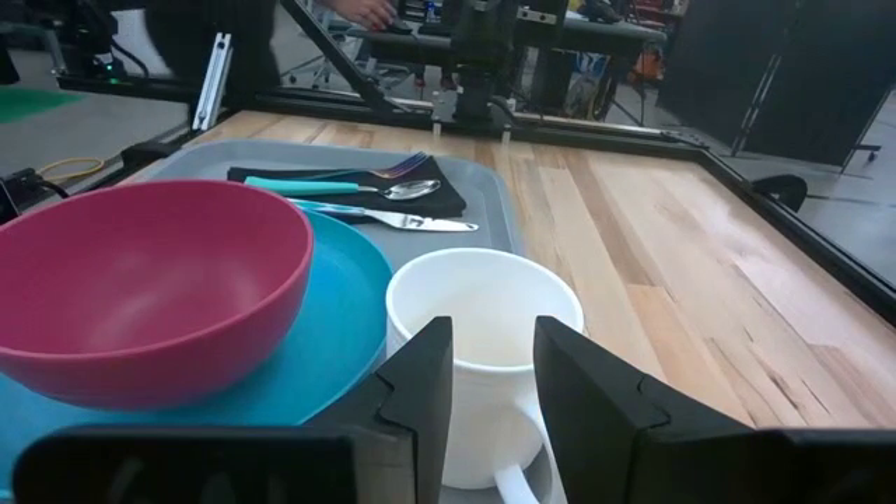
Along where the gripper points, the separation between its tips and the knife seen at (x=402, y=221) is 12.8 inches.
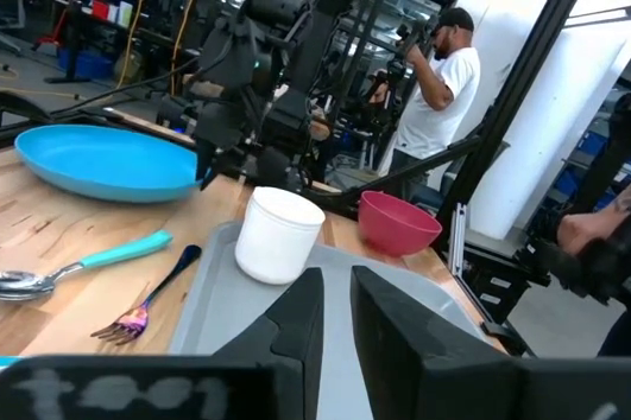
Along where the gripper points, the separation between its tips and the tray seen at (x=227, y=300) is 9.6 inches.
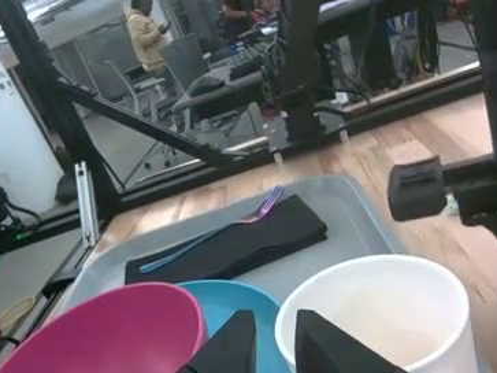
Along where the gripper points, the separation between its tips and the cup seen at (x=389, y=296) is 4.7 inches.
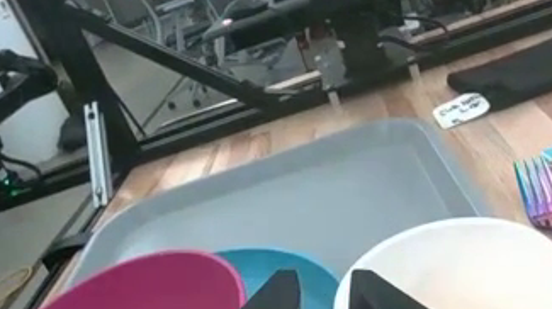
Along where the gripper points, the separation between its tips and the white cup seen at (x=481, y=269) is 4.5 inches.
